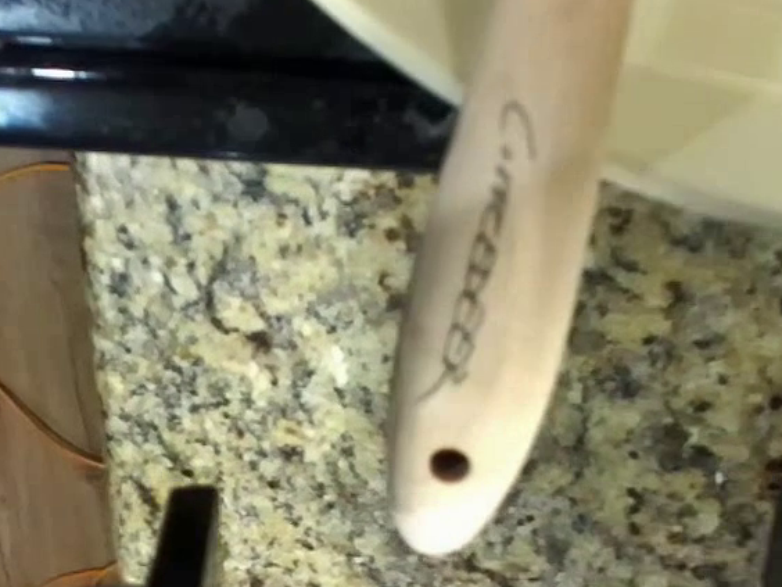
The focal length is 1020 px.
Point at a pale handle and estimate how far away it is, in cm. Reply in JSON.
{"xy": [512, 213], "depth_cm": 13.0}
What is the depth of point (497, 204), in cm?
13.0
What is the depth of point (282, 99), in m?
0.21
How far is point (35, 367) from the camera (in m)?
1.42
